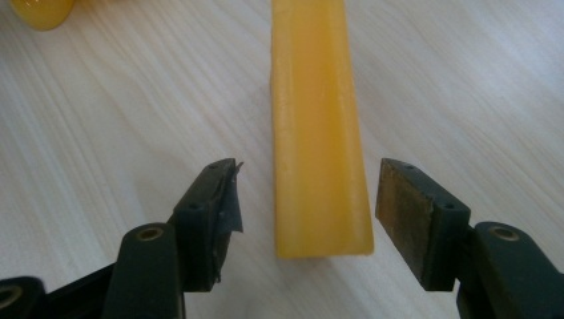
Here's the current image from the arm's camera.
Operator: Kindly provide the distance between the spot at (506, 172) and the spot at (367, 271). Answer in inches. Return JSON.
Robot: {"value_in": 4.0}
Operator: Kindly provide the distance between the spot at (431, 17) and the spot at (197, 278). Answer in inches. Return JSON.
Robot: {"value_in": 8.8}
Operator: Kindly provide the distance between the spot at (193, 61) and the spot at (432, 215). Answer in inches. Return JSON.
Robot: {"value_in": 6.7}
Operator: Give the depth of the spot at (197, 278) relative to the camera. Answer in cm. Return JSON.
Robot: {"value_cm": 7.2}
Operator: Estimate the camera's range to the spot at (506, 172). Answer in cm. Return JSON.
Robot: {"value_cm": 16.9}
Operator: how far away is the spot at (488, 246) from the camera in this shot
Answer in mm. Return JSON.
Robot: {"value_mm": 62}
